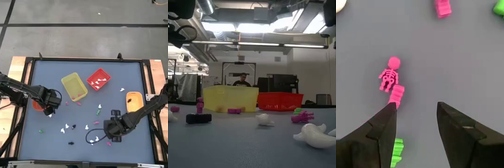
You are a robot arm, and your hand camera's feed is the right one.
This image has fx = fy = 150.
is the pink skeleton @ <389, 76> more right than the gripper fingers
No
I'd like the distance from the camera to the pink skeleton @ <389, 76>. Measure in cm. No need to be exact. Leave out the unit.
15
Am I supposed to move up or down in my camera frame to point at the pink skeleton @ <389, 76>?
up
